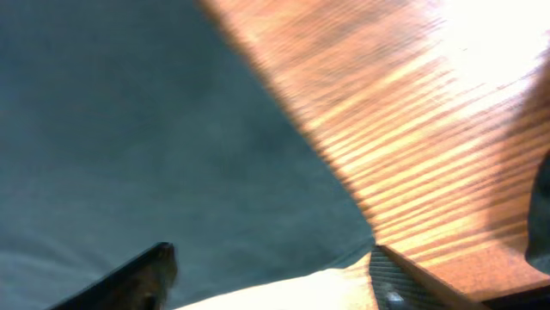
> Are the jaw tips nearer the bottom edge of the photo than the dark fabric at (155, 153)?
yes
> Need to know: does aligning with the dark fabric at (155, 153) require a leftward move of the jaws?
yes
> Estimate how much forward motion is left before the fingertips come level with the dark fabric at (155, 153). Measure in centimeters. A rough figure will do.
5cm
